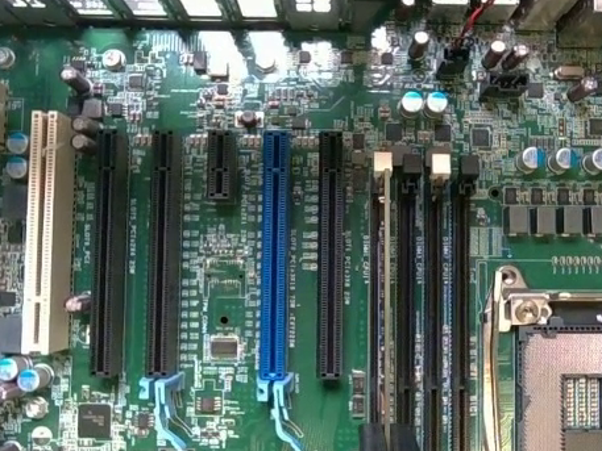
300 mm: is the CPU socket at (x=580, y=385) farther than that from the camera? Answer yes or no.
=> No.
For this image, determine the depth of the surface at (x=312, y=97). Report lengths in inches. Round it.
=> 8 in.
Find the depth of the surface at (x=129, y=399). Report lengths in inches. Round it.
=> 8 in.
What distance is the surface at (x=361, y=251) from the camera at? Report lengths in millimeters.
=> 196 mm.
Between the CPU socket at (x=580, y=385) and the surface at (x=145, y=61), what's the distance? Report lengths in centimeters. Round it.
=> 21 cm.
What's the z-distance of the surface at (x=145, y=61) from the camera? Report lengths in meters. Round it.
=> 0.21 m.
